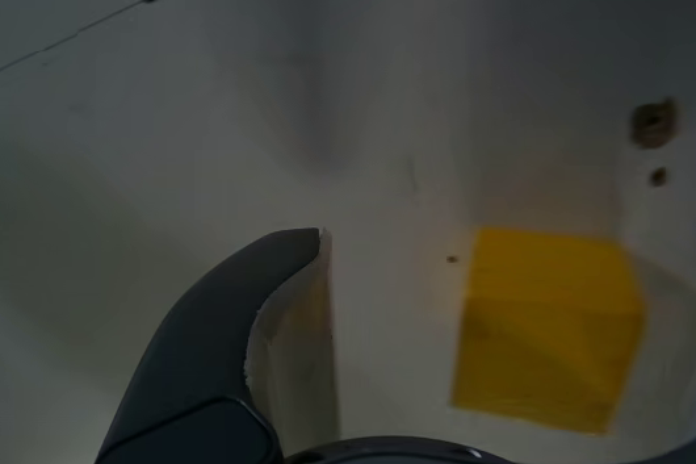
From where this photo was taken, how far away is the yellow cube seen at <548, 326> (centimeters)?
11.3 centimeters
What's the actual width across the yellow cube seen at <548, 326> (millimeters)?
38 millimeters
